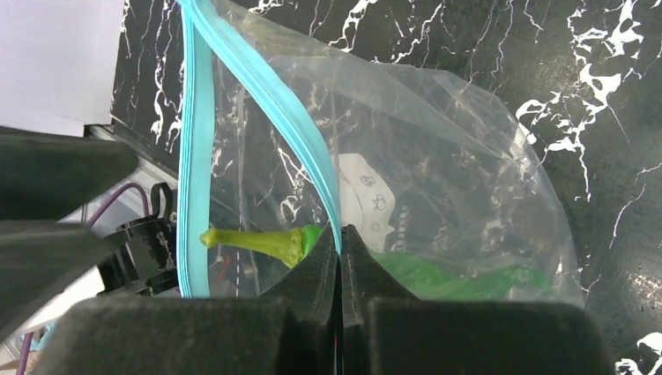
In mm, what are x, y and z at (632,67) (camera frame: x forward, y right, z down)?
(265, 218, -87)

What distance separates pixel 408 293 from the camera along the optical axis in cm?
8.4

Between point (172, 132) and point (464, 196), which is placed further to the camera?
point (172, 132)

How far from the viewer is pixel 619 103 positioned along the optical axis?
271 mm

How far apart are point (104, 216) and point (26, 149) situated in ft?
1.869

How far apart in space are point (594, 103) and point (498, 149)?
76 millimetres

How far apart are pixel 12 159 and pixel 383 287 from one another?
0.167m

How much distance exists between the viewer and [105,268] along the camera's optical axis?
0.394 metres

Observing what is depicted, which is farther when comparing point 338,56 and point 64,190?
point 338,56

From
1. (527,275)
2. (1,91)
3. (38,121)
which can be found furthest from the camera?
(38,121)

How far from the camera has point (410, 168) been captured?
35.8 centimetres

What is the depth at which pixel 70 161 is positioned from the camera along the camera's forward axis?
0.170m

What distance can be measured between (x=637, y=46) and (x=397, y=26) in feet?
0.616

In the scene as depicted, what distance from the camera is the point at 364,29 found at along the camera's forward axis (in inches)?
14.57

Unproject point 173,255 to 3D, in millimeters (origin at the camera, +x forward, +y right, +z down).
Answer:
(415, -169, 72)

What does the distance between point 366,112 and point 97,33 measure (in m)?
0.470

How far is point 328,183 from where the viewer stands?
0.400ft

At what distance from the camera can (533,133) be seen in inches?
11.96

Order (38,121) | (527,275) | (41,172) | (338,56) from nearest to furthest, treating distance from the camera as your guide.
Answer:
(41,172) → (527,275) → (338,56) → (38,121)

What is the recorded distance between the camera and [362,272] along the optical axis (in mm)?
96

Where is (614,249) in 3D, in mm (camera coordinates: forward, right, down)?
(284, 219, 47)

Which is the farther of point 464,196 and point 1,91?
point 1,91
